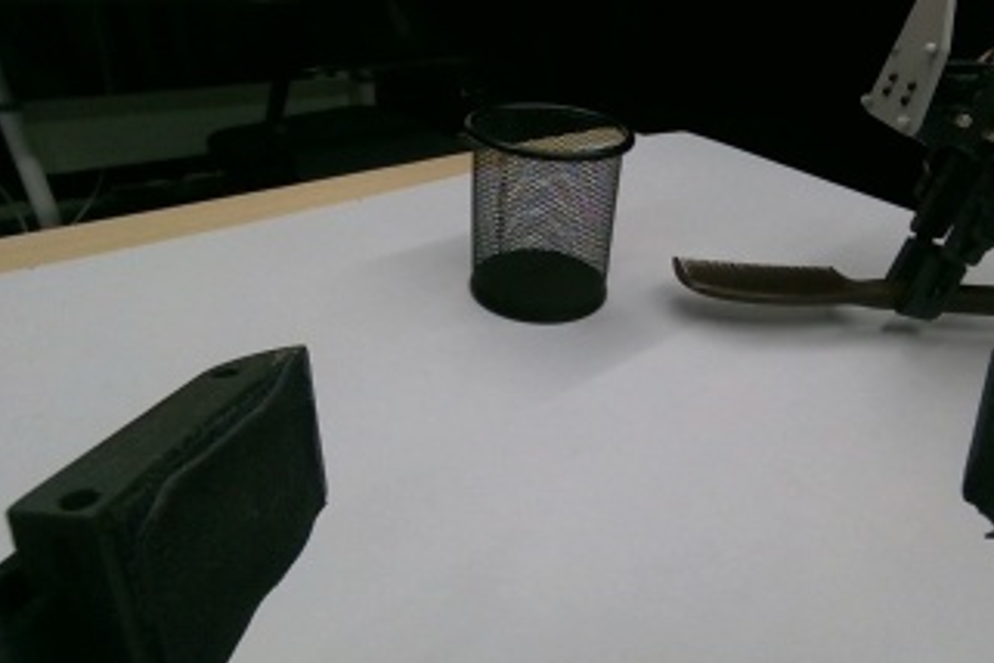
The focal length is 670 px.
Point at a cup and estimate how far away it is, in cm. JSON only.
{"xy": [534, 224], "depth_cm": 34.7}
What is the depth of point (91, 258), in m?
0.387
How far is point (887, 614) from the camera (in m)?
0.244
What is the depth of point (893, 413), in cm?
34.8
